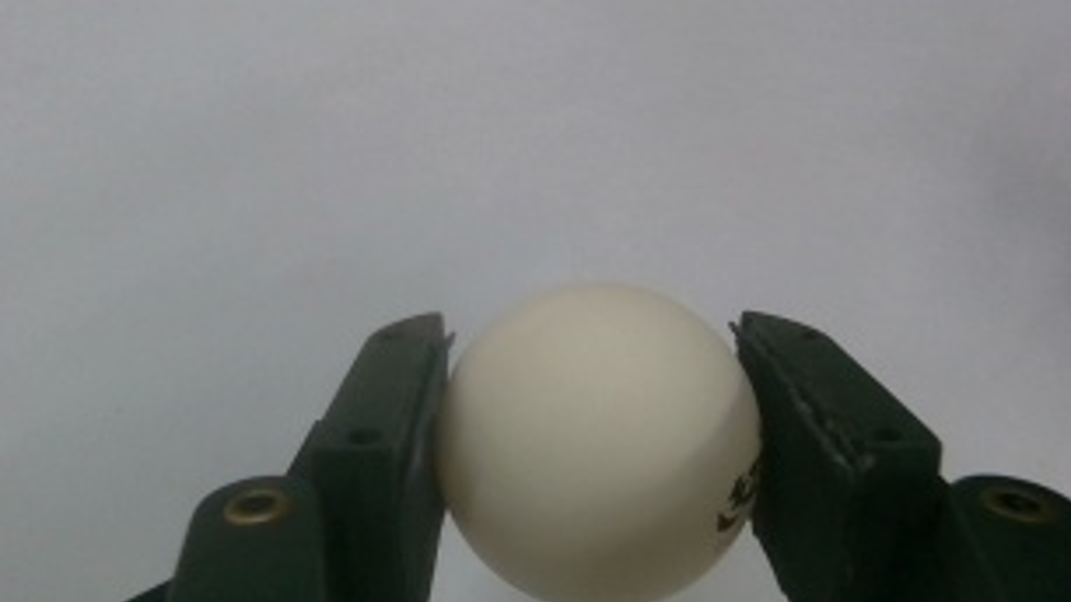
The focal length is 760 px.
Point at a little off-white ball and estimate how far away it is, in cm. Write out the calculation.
Pixel: (596, 428)
Edges: (439, 446), (757, 446)
Size in pixels = 757 - 439 = 318 px
Real size ~ 3.3 cm
Depth = focal length * real size / size in pixels = 760 * 3.3 / 318 = 7.9 cm
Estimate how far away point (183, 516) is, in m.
0.188
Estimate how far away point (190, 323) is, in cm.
21.3
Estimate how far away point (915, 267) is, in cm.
27.9
